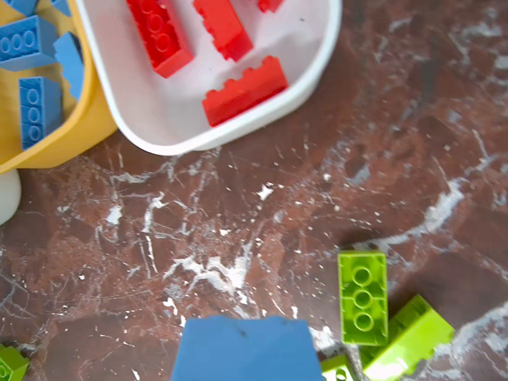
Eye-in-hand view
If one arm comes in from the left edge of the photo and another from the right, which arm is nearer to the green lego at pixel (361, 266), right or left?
right
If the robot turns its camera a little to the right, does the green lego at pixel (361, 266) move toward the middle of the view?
yes
